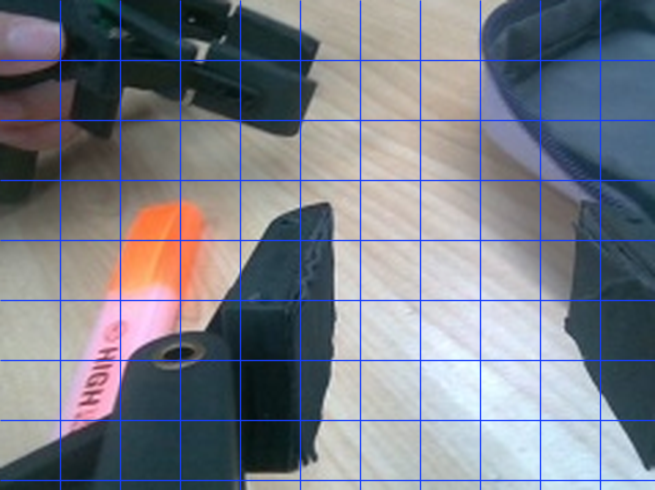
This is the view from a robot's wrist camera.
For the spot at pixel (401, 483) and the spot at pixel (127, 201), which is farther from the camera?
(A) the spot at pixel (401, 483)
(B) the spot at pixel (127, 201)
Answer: B
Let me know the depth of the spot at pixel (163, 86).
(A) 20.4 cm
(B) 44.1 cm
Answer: A
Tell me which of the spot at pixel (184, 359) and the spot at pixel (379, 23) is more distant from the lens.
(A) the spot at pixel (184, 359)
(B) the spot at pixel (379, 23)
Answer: B
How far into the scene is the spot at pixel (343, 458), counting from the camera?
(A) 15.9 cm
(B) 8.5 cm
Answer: A
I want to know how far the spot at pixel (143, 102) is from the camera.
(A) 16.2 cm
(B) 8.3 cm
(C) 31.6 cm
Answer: C
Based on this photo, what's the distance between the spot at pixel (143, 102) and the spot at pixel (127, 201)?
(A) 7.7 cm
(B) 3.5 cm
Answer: A
